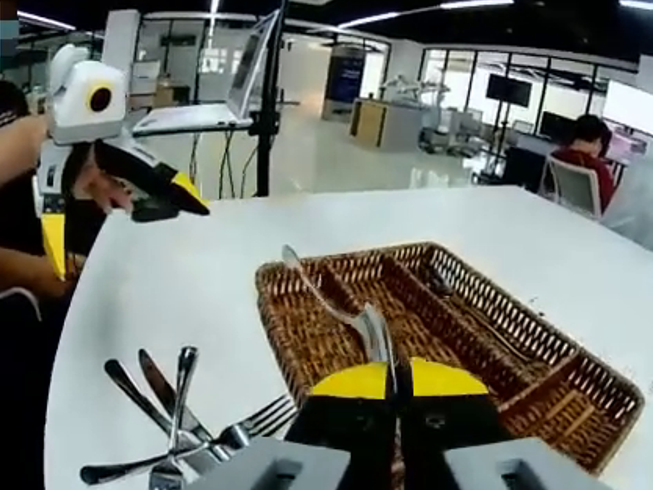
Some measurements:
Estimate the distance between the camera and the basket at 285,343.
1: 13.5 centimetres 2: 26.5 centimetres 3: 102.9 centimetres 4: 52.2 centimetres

2

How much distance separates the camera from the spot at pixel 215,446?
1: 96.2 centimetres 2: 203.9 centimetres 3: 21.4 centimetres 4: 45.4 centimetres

3

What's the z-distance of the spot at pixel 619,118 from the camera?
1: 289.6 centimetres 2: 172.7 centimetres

2

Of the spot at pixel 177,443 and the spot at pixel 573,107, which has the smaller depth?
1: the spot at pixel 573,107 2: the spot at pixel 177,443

2

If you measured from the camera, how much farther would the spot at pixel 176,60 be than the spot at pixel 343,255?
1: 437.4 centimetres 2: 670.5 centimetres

1

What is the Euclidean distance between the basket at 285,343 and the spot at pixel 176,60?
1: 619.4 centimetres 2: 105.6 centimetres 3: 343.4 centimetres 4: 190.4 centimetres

1

